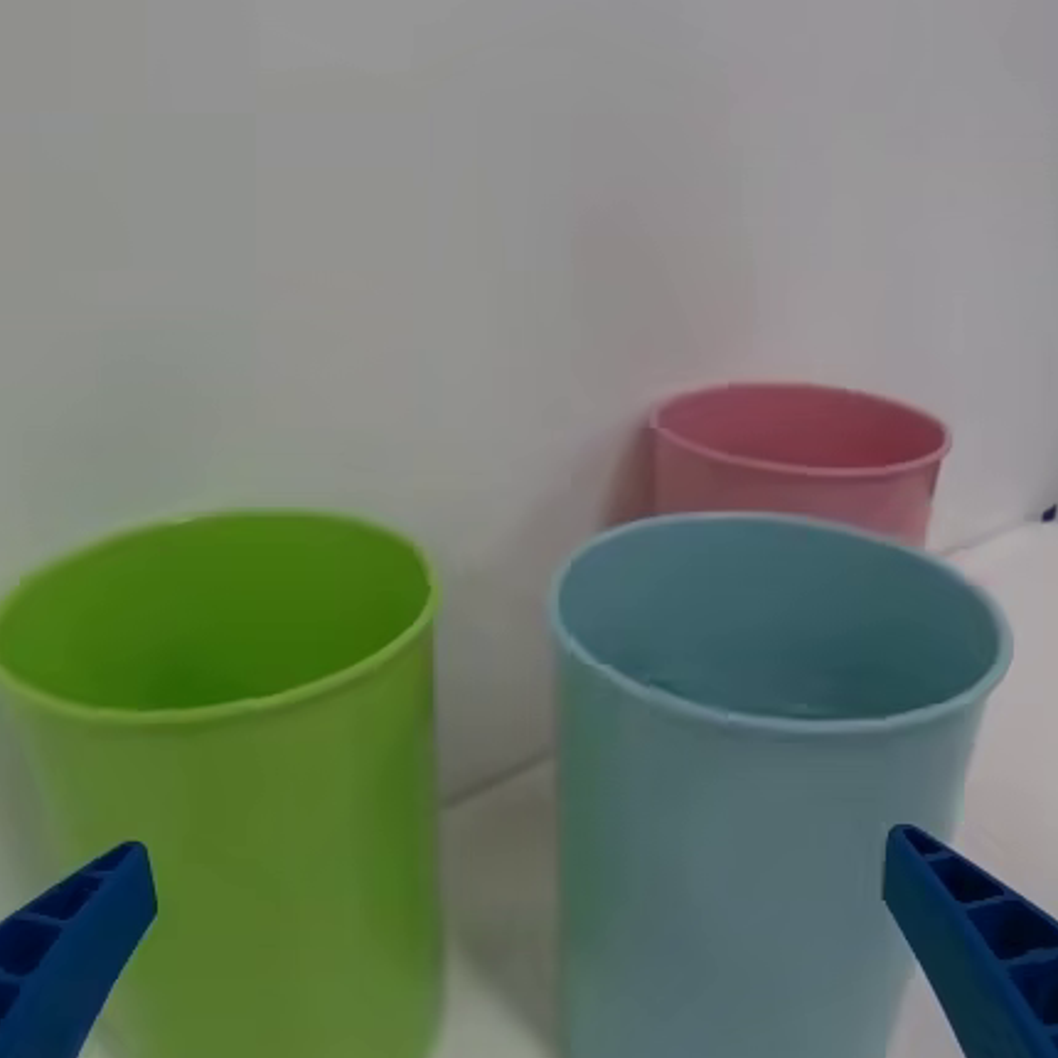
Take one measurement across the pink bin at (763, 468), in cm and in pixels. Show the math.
Actual span ≈ 15.1 cm
Edge pixels: (653, 438), (939, 473)
Span in the image = √((939 − 653)² + (473 − 438)²) = 288 px
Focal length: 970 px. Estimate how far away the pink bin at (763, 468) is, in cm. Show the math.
Distance = focal length × actual span / span in the image = 970 × 15.1 / 288 = 50.9 cm
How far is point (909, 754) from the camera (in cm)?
30.1
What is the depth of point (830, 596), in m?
0.42
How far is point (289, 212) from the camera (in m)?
0.41
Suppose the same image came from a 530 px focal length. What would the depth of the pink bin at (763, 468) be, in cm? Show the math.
Distance = focal length × actual span / span in the image = 530 × 15.1 / 288 = 27.8 cm
